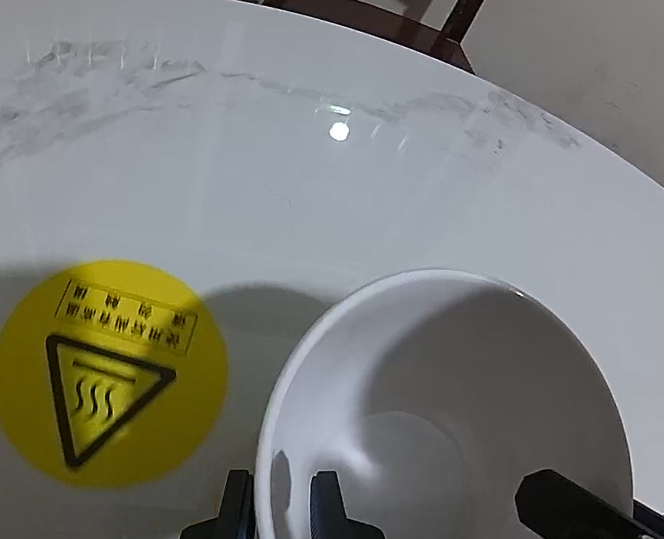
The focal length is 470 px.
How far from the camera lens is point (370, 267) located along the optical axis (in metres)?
0.238

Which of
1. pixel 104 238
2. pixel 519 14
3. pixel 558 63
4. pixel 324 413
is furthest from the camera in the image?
pixel 558 63

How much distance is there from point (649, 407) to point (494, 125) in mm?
245

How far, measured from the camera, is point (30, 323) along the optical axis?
6.54 inches

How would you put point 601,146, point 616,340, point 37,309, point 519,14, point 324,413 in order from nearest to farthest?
point 324,413, point 37,309, point 616,340, point 601,146, point 519,14

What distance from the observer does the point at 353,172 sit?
27.2 cm

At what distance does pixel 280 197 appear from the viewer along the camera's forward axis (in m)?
0.243

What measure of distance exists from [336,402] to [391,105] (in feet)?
0.806

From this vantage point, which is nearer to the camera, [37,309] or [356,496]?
[356,496]

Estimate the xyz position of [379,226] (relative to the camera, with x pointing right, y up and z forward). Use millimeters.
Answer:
(26, 24, 255)

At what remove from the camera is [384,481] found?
15.3 cm

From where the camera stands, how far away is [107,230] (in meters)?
0.201

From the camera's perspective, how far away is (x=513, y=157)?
1.145 feet

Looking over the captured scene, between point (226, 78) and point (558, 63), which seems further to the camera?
point (558, 63)

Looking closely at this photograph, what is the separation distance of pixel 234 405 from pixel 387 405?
2.44 inches

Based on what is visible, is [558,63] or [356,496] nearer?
[356,496]

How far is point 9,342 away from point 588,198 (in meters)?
0.419

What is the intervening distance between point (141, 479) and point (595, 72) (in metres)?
1.222

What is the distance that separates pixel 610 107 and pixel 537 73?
243 mm

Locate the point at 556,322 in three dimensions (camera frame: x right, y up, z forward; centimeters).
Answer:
(7.2, -1.4, 13.9)

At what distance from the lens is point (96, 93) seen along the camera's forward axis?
0.247m

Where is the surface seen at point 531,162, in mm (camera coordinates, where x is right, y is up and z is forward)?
(162, 93, 357)

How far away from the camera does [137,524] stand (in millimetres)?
141
